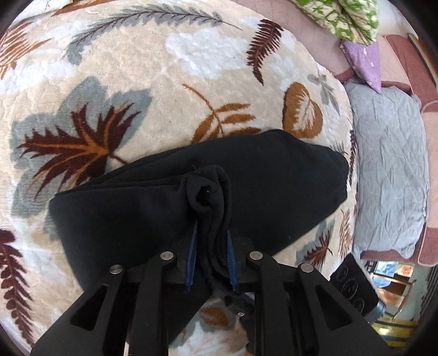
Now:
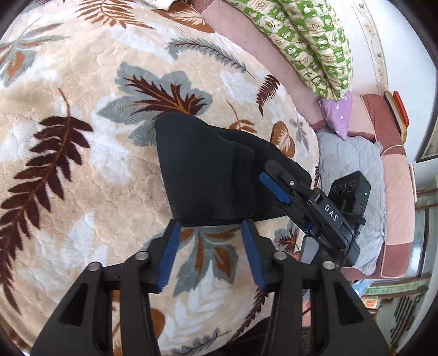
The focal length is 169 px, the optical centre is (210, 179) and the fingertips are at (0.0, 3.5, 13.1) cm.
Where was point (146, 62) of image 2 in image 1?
[37, 101]
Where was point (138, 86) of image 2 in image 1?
[32, 148]
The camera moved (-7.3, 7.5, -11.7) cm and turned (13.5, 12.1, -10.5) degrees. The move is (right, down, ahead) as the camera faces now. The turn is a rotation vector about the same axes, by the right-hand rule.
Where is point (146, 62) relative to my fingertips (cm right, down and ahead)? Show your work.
In image 1: (37, 101)
Lens distortion: too large to triangulate
Depth ≈ 17.9 cm
Right of the camera ≈ -8.8 cm
Down from the camera ≈ -16.0 cm
From the fingertips = (right, down, depth) − fingertips = (-8.8, -16.0, 17.9) − (0.0, 3.5, 13.1) = (-8.8, -19.5, 4.8) cm
Would closing now pinch that exact spot? no
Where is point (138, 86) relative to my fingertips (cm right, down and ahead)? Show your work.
In image 1: (32, 148)
Lens distortion: too large to triangulate
Depth ≈ 17.1 cm
Right of the camera ≈ -8.8 cm
Down from the camera ≈ -11.4 cm
From the fingertips = (right, down, depth) − fingertips = (-8.8, -11.4, 17.1) − (0.0, 3.5, 13.1) = (-8.8, -14.9, 4.0) cm
Would closing now pinch that exact spot? no
